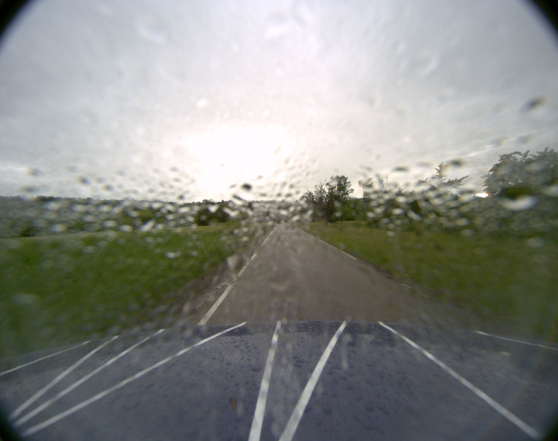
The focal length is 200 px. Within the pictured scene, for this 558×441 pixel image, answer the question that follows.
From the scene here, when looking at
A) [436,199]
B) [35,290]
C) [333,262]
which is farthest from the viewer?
[436,199]

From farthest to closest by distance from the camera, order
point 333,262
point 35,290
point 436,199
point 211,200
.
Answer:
point 211,200 > point 436,199 > point 333,262 > point 35,290

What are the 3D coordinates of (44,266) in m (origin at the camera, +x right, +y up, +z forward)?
(-7.27, -1.35, 6.04)

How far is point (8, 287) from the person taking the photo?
13.9 ft

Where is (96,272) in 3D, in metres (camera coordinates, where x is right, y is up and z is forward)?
(-4.75, -1.28, 5.08)

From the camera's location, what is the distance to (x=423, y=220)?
27583 millimetres

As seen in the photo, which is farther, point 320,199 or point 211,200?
point 211,200

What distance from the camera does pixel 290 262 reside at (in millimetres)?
8860

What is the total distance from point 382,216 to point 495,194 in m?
11.2

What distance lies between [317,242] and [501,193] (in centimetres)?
2212

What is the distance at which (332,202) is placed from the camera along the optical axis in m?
34.3

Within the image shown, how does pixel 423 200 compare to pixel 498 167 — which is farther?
pixel 423 200

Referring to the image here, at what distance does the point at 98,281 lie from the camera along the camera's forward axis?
14.7 ft

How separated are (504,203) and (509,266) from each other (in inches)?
850

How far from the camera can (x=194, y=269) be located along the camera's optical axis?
19.7ft

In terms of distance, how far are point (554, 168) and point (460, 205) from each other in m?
6.96

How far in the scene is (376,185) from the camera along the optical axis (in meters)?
27.9

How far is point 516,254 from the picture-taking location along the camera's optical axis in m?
8.87

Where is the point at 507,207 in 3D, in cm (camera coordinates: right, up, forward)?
(2110, 144, 1817)

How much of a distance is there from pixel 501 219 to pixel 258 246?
2388 cm

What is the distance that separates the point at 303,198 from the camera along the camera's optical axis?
37.8 m

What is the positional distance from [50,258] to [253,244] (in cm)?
975

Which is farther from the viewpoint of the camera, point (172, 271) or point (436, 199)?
point (436, 199)
